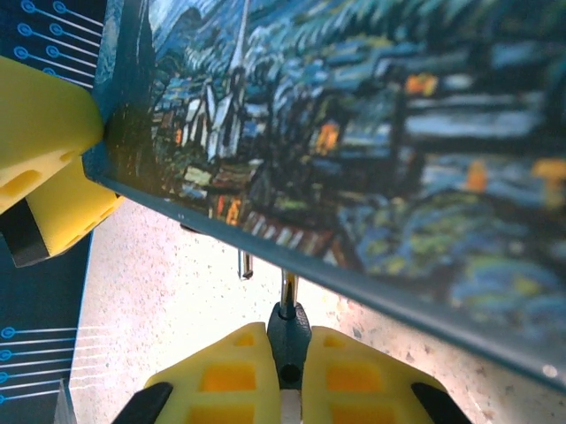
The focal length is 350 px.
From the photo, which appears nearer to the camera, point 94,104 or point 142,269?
point 94,104

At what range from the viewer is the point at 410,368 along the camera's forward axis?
0.067 metres

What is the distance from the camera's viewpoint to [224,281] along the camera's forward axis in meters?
0.202

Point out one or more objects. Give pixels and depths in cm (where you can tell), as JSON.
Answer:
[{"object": "key", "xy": [288, 291], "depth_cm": 9.2}, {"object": "short silvery pin", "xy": [247, 262]}, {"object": "swirl-printed blue box", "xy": [371, 150]}]

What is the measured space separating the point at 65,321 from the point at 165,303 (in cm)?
46.1

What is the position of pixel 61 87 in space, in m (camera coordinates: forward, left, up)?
(0.093, 0.061, 0.035)

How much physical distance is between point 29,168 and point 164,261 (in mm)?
209

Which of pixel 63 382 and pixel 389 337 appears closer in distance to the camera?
pixel 389 337

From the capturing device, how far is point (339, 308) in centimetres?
13.1

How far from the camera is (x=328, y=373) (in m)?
0.068

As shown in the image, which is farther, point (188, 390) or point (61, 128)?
point (61, 128)

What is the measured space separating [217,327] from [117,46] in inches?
6.00

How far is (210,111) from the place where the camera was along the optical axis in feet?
0.209

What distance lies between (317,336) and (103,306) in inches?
17.11

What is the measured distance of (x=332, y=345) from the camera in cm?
7.8

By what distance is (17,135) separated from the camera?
80mm

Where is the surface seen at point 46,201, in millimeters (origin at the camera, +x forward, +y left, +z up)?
(179, 125, 7)

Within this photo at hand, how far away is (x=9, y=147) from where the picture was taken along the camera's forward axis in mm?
78
